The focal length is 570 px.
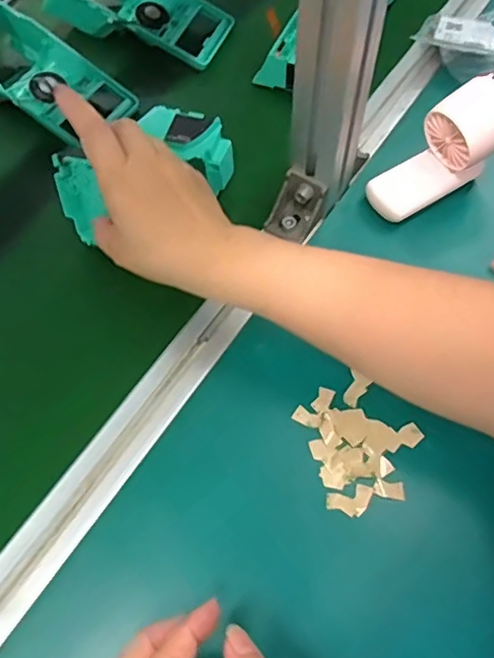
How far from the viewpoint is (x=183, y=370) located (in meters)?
0.429

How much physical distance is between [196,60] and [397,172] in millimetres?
243

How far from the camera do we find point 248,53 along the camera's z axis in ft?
1.898

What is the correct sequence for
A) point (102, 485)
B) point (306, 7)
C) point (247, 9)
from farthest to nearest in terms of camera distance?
point (247, 9), point (102, 485), point (306, 7)

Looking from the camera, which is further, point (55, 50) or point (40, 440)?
point (55, 50)

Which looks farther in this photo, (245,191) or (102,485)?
(245,191)

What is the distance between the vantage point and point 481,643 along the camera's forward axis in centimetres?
36.6

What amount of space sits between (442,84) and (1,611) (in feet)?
1.920

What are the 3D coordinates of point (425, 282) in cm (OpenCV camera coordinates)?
(10.3, -2.7, 32.7)

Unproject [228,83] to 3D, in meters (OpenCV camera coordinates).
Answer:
(-0.019, -0.248, 0.565)

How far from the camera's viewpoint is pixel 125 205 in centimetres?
35.9

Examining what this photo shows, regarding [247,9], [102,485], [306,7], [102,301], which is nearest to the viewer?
[306,7]

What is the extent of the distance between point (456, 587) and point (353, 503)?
0.088 meters

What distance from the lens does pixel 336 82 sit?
36.8cm

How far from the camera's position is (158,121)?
44.4 cm

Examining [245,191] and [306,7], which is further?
[245,191]

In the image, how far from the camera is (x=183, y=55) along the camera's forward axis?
0.563 meters

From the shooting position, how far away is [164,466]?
1.342 ft

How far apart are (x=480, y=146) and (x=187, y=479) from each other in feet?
1.092

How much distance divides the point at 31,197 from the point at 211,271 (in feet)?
0.774

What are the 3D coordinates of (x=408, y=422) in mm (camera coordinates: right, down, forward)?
(114, 66, 403)

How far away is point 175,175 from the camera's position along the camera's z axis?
1.223 ft

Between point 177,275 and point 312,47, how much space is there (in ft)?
0.552
